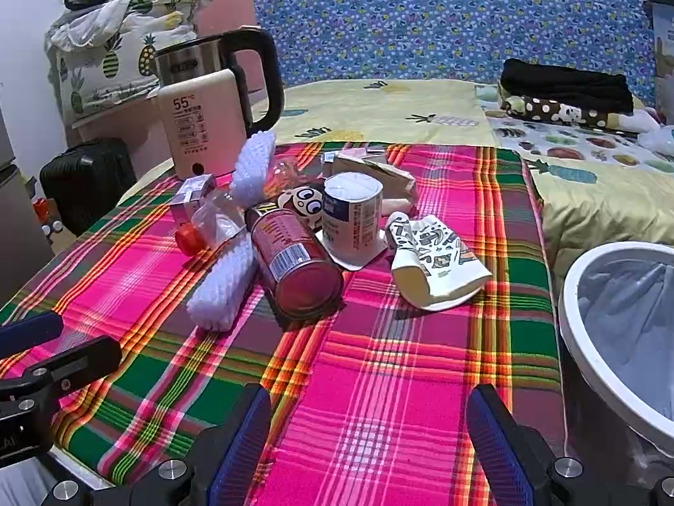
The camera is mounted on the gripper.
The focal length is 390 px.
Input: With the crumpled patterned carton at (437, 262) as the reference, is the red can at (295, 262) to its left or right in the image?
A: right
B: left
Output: B
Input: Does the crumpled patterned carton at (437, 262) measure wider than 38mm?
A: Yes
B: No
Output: A
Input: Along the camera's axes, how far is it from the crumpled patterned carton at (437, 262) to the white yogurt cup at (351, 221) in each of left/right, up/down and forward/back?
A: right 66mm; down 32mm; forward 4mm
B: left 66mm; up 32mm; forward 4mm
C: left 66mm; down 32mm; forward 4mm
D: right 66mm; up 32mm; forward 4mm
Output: B
